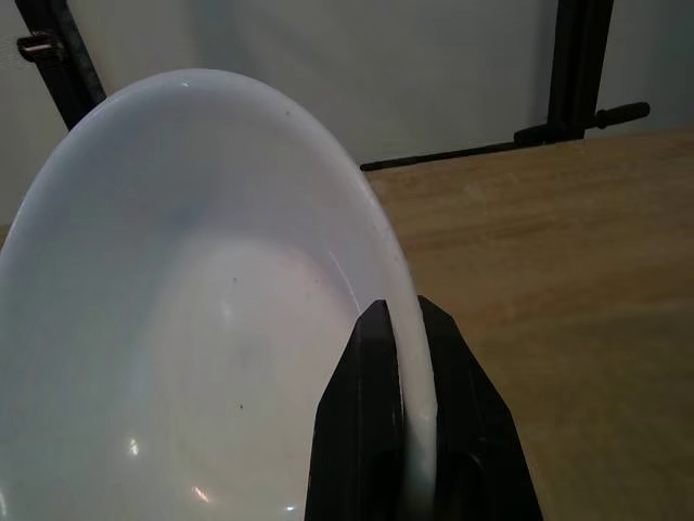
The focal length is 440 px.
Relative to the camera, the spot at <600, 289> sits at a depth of 10.0 inches.
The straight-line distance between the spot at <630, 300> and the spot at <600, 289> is 0.6 inches.
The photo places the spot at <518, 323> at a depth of 9.5 inches.
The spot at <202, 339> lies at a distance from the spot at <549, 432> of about 5.8 inches.
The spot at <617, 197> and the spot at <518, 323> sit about 6.7 inches from each other.
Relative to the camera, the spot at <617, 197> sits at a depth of 13.3 inches.
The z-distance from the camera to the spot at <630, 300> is 9.5 inches.
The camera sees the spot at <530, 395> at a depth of 7.9 inches.
